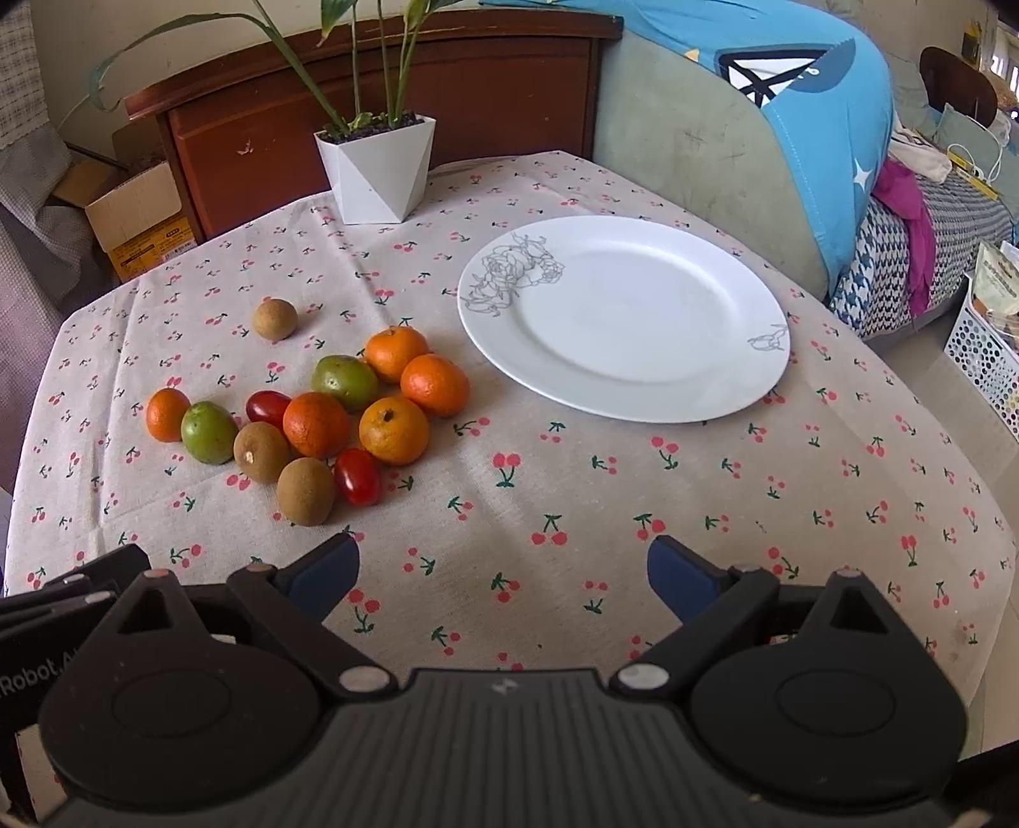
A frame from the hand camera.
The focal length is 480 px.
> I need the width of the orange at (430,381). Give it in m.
Roughly 0.033 metres
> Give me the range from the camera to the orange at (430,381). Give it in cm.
Roughly 21.5 centimetres
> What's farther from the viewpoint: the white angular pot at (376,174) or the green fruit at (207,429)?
The white angular pot
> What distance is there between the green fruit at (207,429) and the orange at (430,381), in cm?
Roughly 11.2 centimetres
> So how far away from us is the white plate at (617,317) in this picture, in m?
Roughly 0.273 metres
